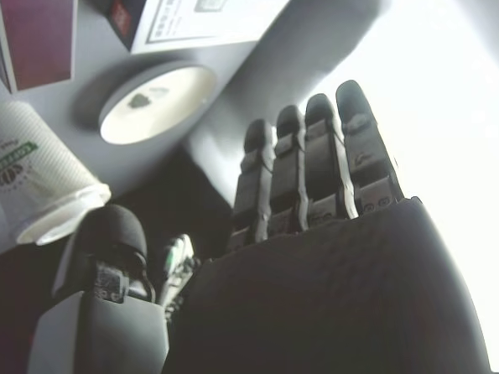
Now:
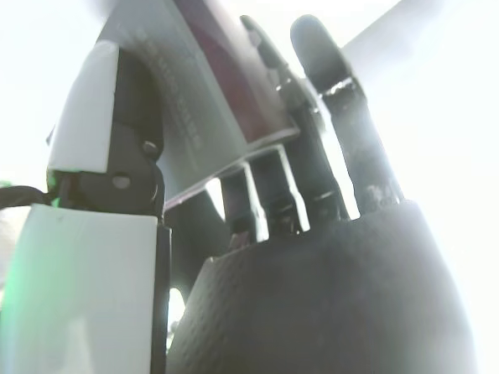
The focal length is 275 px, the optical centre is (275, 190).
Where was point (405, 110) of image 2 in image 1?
[363, 64]
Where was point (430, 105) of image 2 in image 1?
[383, 56]
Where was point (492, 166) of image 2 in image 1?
[444, 103]
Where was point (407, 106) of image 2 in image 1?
[364, 61]
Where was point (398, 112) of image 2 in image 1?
[357, 67]
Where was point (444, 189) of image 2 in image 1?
[406, 131]
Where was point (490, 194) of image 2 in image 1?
[446, 128]
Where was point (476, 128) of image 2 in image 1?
[425, 71]
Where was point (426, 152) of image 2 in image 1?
[386, 99]
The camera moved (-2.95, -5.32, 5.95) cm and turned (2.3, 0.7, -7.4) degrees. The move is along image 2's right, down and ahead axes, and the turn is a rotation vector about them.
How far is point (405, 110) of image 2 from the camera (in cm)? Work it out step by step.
Match in image 1: (363, 64)
Lens distortion: small
With the camera's turn undone = (363, 64) rotated by (-2.3, -0.7, 7.4) degrees = (372, 89)
Shift in x = 372 - 405 = -33 px
Pixels from centre = 372 - 275 = 97 px
Depth = (focal length * move right - pixels from centre * move ahead) / shift = (275 * (-2.95) - 97 * 5.95) / (-33) = (-811.25 - 577.15) / (-33) = -1388.4 / (-33) = 42.1 cm
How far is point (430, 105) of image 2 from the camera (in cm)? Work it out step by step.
Match in image 1: (383, 56)
Lens distortion: small
With the camera's turn undone = (383, 56) rotated by (-2.3, -0.7, 7.4) degrees = (393, 84)
Shift in x = 393 - 430 = -37 px
Pixels from centre = 393 - 275 = 118 px
Depth = (focal length * move right - pixels from centre * move ahead) / shift = (275 * (-2.95) - 118 * 5.95) / (-37) = (-811.25 - 702.1) / (-37) = -1513.35 / (-37) = 40.9 cm
